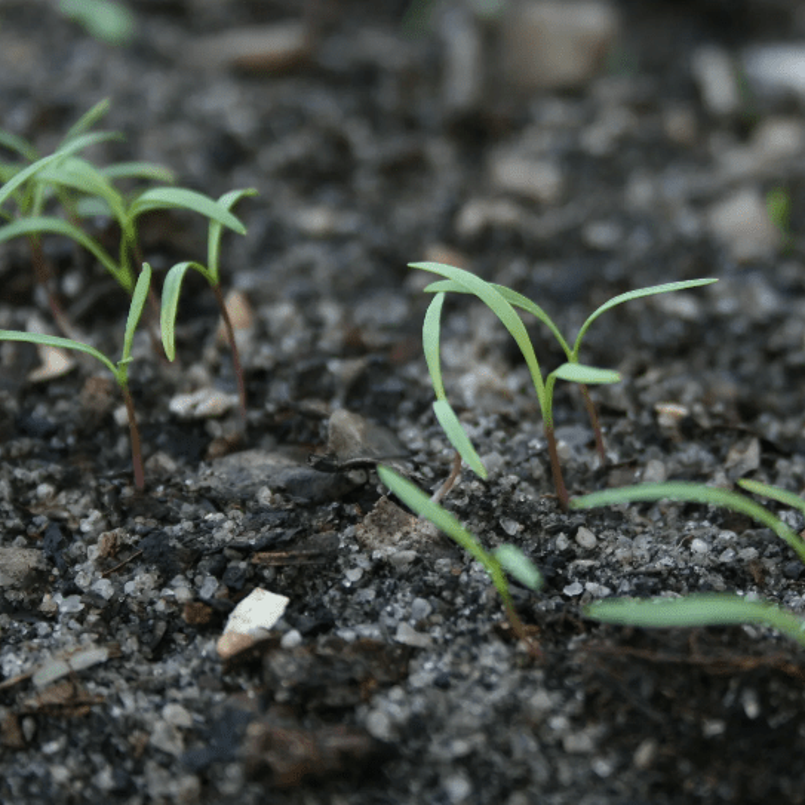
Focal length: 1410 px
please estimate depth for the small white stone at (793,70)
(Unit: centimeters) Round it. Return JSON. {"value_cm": 16}
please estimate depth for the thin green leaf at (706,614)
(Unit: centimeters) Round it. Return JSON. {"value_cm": 8}
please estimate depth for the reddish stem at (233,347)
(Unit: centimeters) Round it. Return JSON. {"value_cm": 11}
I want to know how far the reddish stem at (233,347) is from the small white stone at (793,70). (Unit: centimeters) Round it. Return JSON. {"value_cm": 8}
